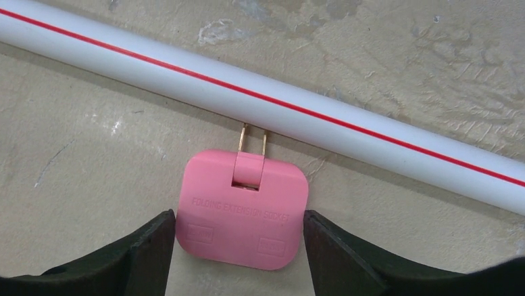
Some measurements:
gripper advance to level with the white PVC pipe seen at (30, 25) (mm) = 65
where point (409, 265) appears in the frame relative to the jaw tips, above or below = below
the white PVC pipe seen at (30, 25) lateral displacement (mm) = left by 102
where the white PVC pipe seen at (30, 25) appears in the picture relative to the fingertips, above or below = above
